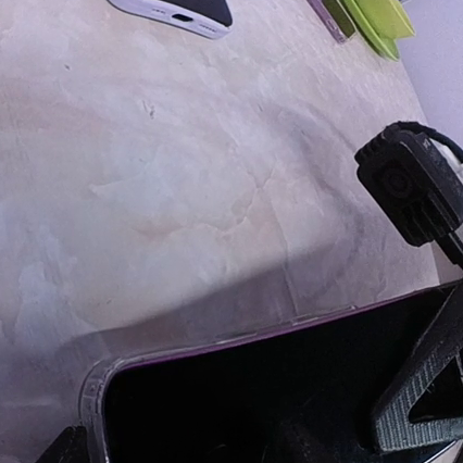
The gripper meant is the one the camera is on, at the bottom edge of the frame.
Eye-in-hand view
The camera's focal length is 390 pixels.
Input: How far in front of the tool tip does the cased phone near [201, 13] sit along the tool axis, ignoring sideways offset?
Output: 12.9 cm
